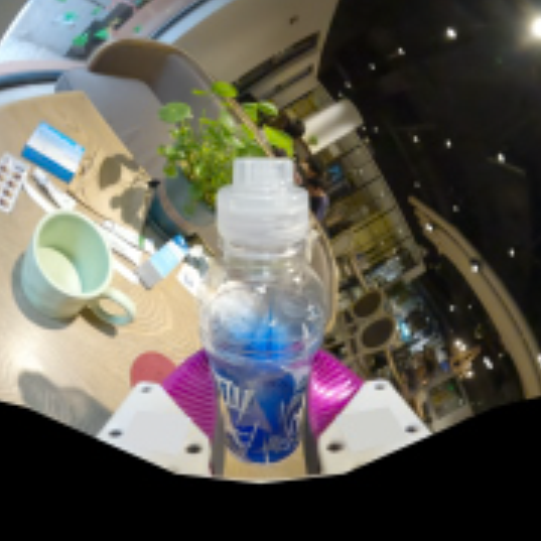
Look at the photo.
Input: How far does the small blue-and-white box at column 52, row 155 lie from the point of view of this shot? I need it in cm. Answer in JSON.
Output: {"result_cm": 25.3}
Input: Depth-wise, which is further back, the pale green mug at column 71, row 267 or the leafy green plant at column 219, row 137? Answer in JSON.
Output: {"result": "leafy green plant"}
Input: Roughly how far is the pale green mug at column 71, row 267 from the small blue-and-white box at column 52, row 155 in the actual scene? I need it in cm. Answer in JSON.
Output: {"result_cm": 17.4}
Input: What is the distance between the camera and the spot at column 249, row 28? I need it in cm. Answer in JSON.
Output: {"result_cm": 150.9}
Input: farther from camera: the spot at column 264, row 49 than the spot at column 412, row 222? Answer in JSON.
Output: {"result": false}
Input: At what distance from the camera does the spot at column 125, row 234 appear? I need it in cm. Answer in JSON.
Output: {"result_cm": 37.7}
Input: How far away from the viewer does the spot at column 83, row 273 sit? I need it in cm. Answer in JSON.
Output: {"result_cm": 26.5}
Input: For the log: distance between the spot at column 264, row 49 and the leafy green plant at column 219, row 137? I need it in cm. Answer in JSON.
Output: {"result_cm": 296.4}
